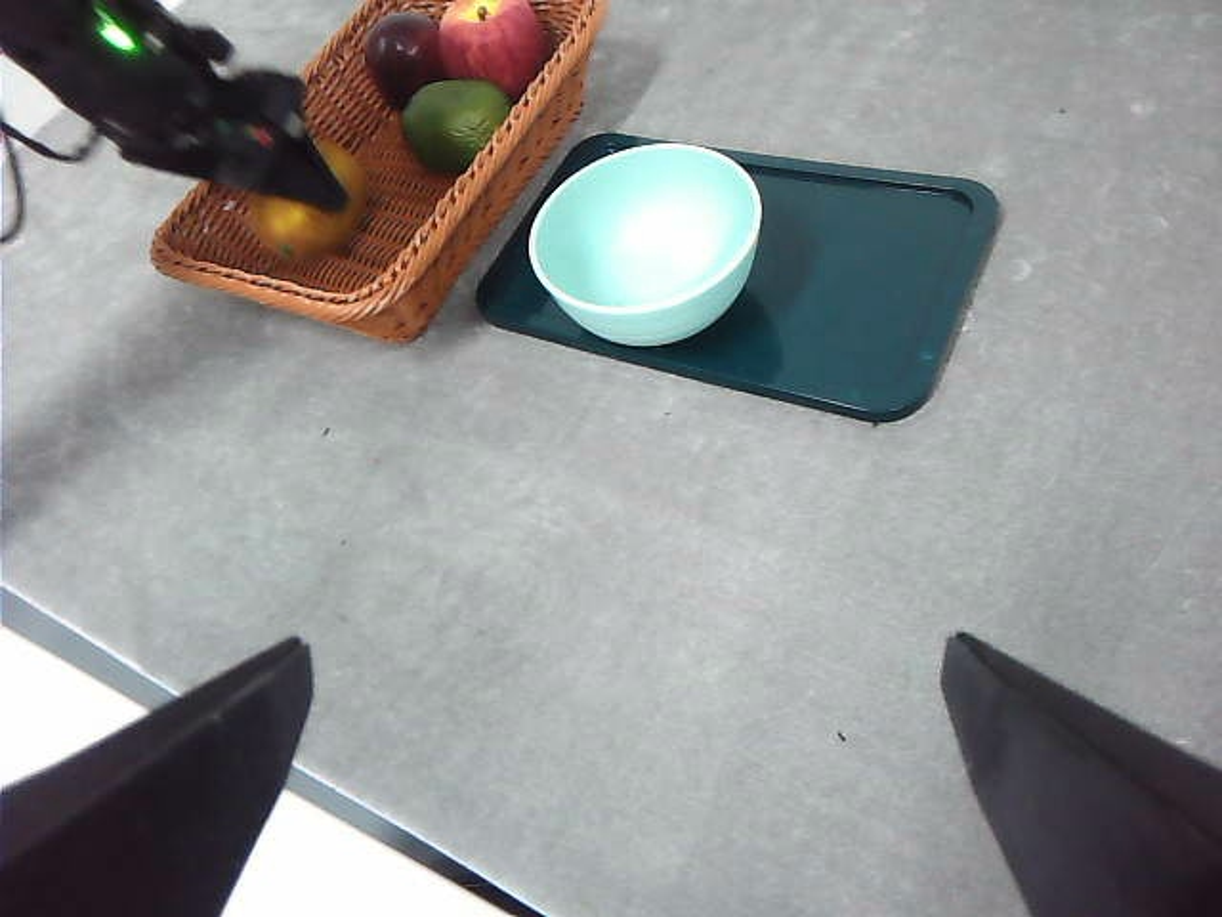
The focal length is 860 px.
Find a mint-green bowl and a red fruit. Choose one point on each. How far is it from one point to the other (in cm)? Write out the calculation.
Mint-green bowl: pixel (642, 243), depth ≈ 49.0 cm
Red fruit: pixel (493, 39), depth ≈ 53.6 cm
Difference in the image plane ≈ 16.5 cm
Depth difference = 53.6 − 49.0 = 4.6 cm
Distance = √(difference in the image plane² + depth difference²) = √(16.5² + 4.6²) = 17.1 cm
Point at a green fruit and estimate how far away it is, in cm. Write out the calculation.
Pixel: (451, 115)
Opposite edges: (418, 158), (480, 80)
Size in the image = √((480 − 418)² + (158 − 80)²) = 100 px
Physical size ≈ 6.1 cm
Depth = focal length × physical size / size in the image = 860 × 6.1 / 100 = 52.5 cm
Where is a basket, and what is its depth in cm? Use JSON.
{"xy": [384, 287], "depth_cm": 45.1}
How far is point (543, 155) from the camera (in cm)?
56.5
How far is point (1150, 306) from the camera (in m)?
0.415
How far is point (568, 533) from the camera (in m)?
0.418
